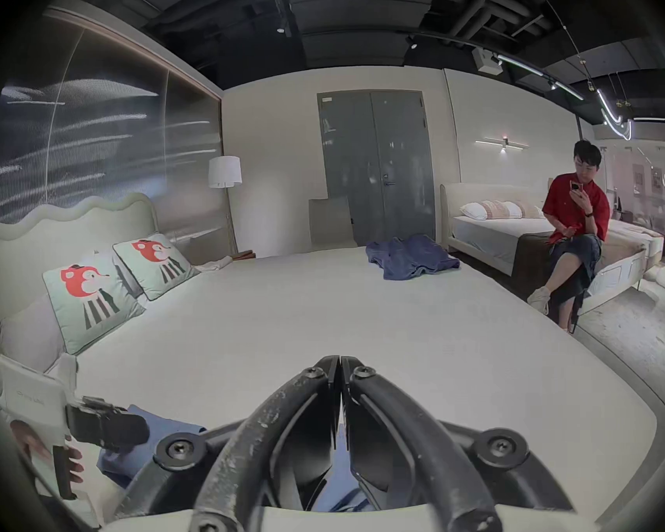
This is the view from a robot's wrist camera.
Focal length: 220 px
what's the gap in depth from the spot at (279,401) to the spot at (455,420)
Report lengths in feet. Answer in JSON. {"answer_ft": 0.5}
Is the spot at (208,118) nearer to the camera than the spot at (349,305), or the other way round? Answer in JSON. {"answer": "spot at (349,305)"}
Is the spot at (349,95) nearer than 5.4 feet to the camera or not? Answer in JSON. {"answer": false}
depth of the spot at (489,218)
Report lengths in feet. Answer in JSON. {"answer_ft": 7.0}
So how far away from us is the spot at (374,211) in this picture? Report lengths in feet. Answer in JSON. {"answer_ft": 9.3}
